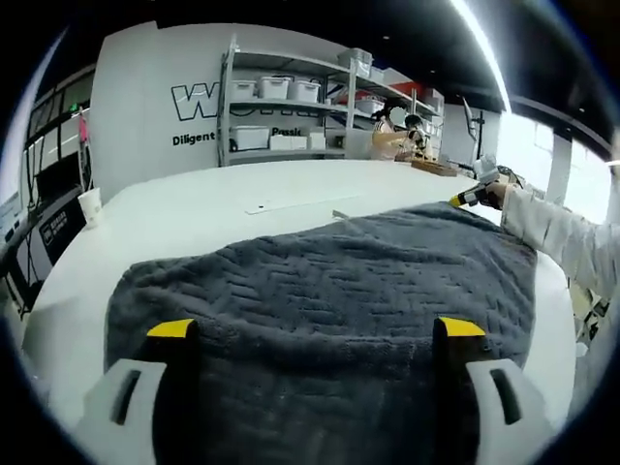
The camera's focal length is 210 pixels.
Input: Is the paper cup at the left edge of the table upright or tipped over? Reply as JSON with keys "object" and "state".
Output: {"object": "paper cup", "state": "upright"}
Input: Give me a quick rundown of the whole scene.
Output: A fisheye view of a workspace where a dark grey textured cloth is spread over a white table, with yellow-tipped gripper fingers in the foreground. At the right, an arm in a light sleeve holds a yellow-tipped device near the cloth's far edge. Behind the table are metal shelves with white bins and a white wall with dark lettering.
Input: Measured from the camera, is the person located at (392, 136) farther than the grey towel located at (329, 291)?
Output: Yep
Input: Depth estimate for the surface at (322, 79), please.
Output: Roughly 2.45 m.
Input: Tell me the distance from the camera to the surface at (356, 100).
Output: Approximately 2.72 m.
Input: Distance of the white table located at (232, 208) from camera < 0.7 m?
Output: Yep
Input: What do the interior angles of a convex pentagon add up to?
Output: They add up to 540 degrees.
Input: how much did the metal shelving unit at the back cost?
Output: Can't tell, nothing in the photo shows what the shelving cost.
